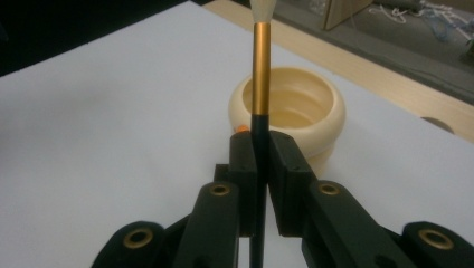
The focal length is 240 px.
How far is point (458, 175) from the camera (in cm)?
26.3
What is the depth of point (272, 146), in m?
0.085
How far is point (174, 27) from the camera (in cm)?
49.4
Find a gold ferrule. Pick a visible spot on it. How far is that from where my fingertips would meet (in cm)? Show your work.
Where the fingertips would meet: pixel (255, 148), depth: about 11.2 cm
Gold ferrule: pixel (261, 74), depth: about 8.3 cm
Forward = object depth - fingertip depth = 8.3 - 11.2 = -2.9 cm
Right of the fingertips: about 0.0 cm
Down from the fingertips: about -2.7 cm
Distance = sqrt(forward^2 + right^2 + down^2) = sqrt((-2.9)^2 + 0.0^2 + (-2.7)^2) = 4.0 cm
